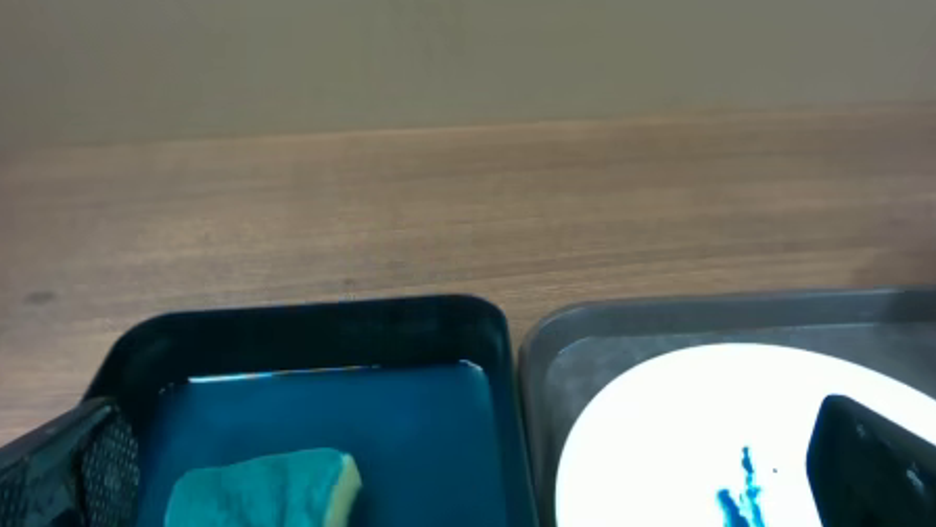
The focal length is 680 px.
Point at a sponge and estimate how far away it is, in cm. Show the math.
Pixel: (260, 509)
Edge pixels: (168, 509), (349, 509)
Apparent size = 349 − 168 = 181 px
True size ≈ 6.5 cm
Distance from the camera = focal length × true size / apparent size = 680 × 6.5 / 181 = 24.4 cm
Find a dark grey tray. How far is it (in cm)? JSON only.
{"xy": [897, 329], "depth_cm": 35.8}
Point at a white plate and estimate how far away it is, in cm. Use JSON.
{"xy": [715, 404], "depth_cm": 30.3}
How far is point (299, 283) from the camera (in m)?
0.422
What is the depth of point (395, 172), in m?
0.548
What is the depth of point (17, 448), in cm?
7.7
